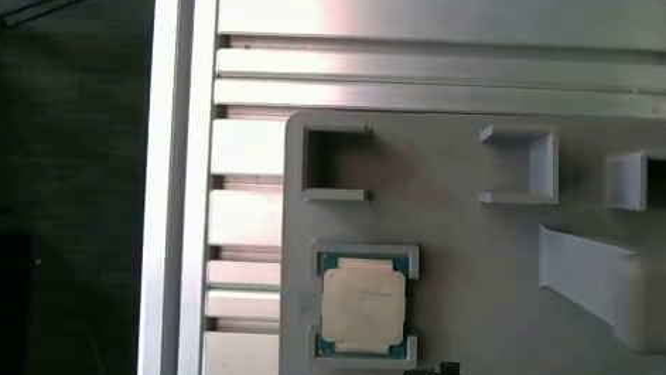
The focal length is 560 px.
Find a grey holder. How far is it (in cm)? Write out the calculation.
Location: (659, 300)
Opposite edges: (618, 337), (636, 252)
Size in pixels = √((636 − 618)² + (337 − 252)²) = 87 px
Real size ≈ 2.7 cm
Depth = focal length × real size ÷ size in pixels = 560 × 2.7 ÷ 87 = 17.4 cm
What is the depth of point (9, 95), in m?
1.196
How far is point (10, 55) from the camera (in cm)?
120.0
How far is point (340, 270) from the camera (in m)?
0.294
